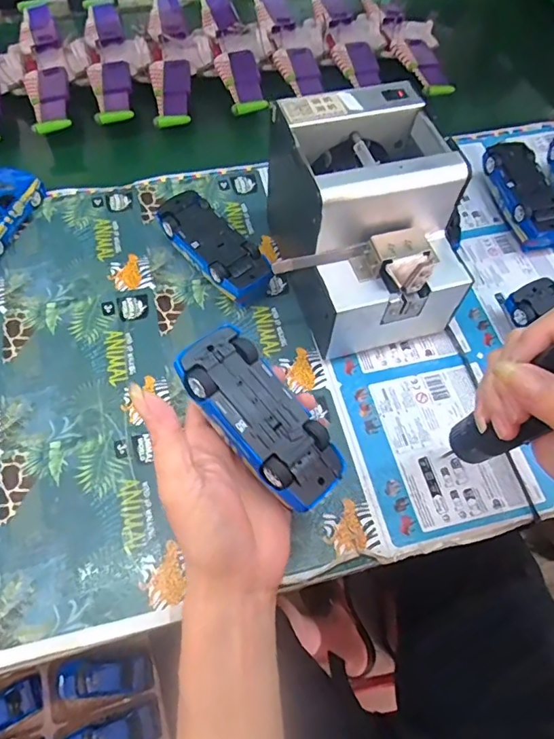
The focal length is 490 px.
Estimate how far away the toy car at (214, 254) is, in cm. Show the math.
Edge pixels: (164, 201), (265, 294)
Real size ≈ 13.5 cm
Size in pixels = √((265 - 164)² + (294 - 201)²) = 137 px
Distance from the camera = focal length × real size / size in pixels = 490 × 13.5 / 137 = 48.3 cm
